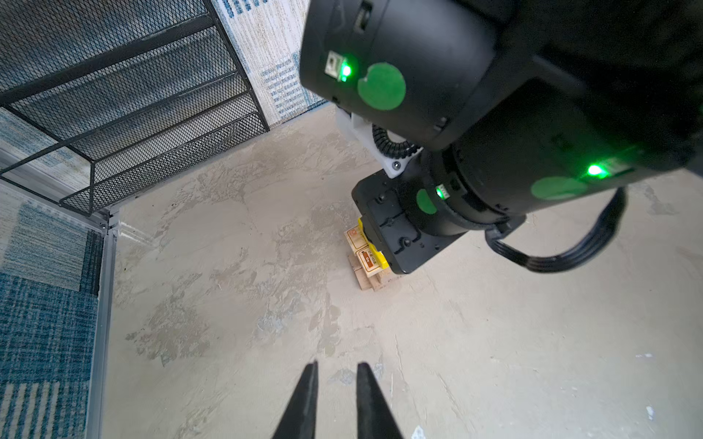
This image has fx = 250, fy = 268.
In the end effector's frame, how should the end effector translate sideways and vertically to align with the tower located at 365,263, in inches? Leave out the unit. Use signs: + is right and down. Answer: 1.4, 3.6
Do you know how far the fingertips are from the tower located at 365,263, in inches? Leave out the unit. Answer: 7.7
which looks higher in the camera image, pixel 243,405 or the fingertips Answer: the fingertips
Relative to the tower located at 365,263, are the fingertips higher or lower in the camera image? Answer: lower
